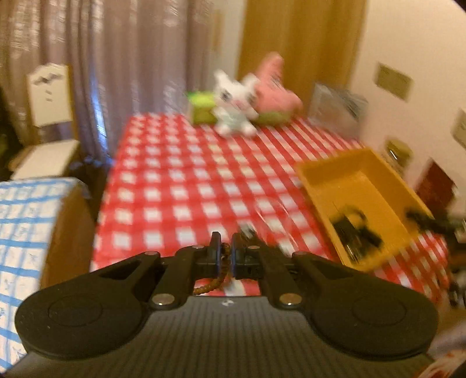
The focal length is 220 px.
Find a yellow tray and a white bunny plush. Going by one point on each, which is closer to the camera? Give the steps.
Yellow tray: at (356, 179), depth ~ 46.3 cm
White bunny plush: at (235, 97), depth ~ 55.5 cm
Depths: 46.3 < 55.5
Closer: yellow tray
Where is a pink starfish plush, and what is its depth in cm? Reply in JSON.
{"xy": [274, 97], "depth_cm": 62.1}
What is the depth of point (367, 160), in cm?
44.4
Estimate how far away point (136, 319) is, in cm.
4.7
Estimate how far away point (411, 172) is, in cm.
52.0
